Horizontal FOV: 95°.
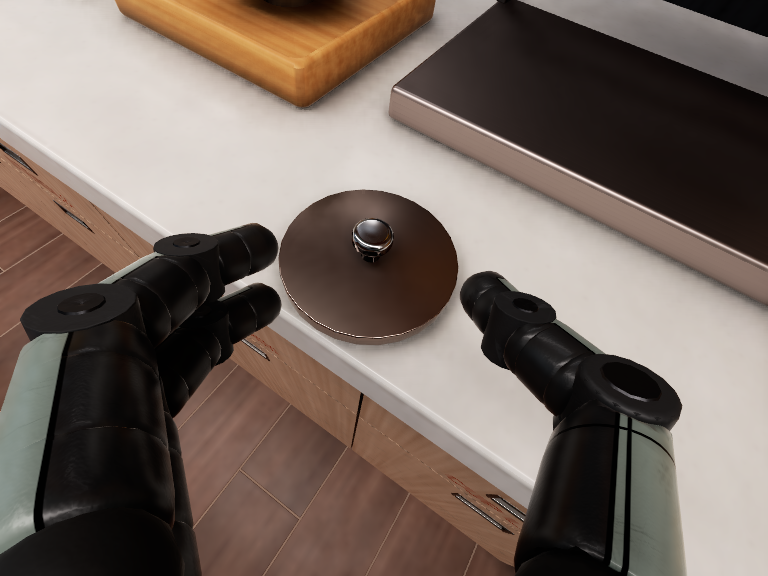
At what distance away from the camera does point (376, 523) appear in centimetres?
94.0

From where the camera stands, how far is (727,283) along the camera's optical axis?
262mm

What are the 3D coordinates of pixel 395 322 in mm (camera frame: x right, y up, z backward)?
(7, -21, -210)

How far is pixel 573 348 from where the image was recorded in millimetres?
88

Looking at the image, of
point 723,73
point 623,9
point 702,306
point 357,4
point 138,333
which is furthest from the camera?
point 623,9

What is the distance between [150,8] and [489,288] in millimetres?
429

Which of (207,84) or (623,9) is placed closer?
(207,84)

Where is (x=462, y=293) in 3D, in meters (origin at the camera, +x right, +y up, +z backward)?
(0.028, -0.002, -0.126)

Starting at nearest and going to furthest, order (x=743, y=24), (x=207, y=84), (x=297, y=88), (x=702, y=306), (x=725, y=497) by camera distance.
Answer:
1. (x=725, y=497)
2. (x=702, y=306)
3. (x=297, y=88)
4. (x=207, y=84)
5. (x=743, y=24)

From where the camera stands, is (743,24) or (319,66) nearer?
(319,66)

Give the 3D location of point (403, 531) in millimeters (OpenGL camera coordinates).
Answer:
(52, -653, -938)

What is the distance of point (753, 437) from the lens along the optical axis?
210 millimetres

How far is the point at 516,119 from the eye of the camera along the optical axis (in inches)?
11.64

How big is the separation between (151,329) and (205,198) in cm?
21.4

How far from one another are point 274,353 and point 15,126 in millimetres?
354

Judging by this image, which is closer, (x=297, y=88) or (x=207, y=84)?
(x=297, y=88)

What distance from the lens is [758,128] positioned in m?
0.327

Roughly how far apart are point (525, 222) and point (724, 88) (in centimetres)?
29.3

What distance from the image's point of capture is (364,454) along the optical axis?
831 millimetres

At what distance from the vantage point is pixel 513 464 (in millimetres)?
189

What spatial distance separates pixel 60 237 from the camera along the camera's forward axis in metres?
1.276

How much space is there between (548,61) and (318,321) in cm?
35.1

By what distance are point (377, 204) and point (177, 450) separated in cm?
20.9
